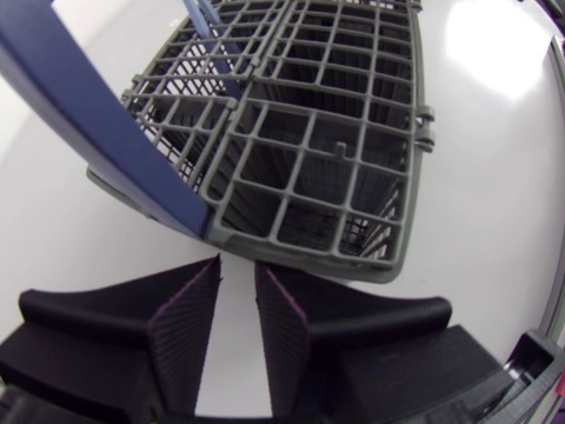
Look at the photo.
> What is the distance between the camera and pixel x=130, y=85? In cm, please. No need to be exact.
30
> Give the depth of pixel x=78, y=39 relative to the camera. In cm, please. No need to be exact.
38
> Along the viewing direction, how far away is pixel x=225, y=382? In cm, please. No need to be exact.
18
